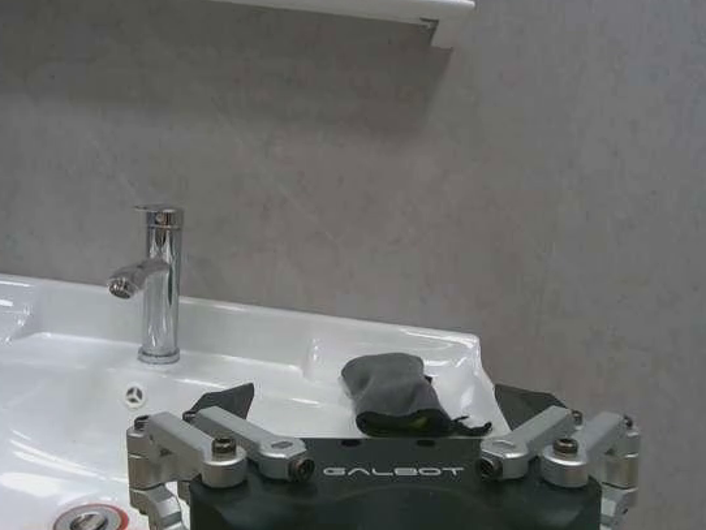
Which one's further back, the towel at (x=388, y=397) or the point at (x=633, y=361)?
The point at (x=633, y=361).
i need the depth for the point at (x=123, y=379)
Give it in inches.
Roughly 22 inches.
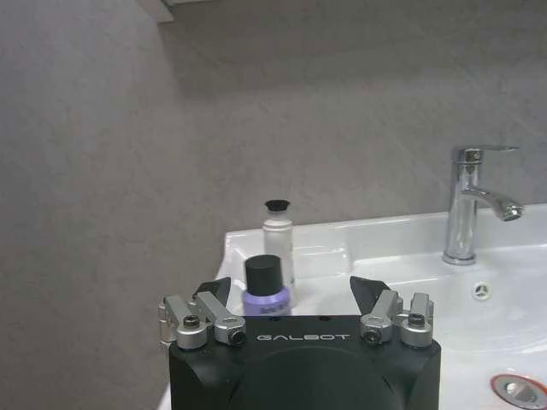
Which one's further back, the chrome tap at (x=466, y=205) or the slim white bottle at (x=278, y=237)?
The chrome tap.
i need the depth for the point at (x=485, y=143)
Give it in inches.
Roughly 23 inches.
